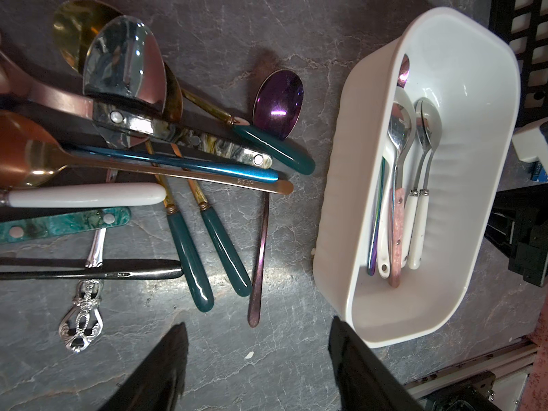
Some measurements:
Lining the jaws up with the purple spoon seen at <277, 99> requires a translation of 0 inches to the right and 3 inches up.
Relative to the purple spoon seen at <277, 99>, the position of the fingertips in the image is lower.
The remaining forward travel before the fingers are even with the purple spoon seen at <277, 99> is 5 inches.
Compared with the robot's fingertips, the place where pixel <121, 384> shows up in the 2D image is lower.
